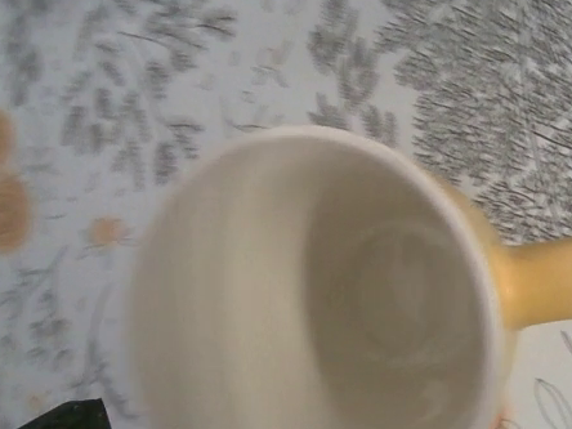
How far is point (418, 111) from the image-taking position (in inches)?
7.91

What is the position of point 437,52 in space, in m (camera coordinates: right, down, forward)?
(0.055, -0.059, 0.199)

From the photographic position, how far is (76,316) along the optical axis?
27.4 centimetres

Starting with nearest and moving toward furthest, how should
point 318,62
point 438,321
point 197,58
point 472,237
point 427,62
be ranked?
1. point 472,237
2. point 438,321
3. point 427,62
4. point 318,62
5. point 197,58

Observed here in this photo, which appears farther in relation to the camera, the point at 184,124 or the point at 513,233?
the point at 184,124

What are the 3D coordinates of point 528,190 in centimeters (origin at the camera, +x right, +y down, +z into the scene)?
(8.3, -0.8, 18.1)

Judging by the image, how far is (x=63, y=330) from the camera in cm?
27.8

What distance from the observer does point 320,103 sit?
0.220m

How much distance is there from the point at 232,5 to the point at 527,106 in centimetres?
13.0

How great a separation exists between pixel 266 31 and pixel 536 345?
6.31 inches

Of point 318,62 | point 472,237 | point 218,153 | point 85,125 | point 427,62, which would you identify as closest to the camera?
point 472,237

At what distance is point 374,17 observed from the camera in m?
0.211

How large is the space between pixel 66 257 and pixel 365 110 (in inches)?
6.35

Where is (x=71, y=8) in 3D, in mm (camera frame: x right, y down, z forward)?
(-102, -99, 285)

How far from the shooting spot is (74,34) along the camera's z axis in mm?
283

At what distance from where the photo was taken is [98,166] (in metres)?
0.272

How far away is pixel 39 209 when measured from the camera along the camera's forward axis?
28.8 centimetres

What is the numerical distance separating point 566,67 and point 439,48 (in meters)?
0.045

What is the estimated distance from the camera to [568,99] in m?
0.177

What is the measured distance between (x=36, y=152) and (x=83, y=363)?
0.106 metres

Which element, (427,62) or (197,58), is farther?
(197,58)

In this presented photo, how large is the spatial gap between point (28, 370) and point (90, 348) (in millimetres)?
42

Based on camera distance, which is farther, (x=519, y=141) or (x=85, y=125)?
(x=85, y=125)
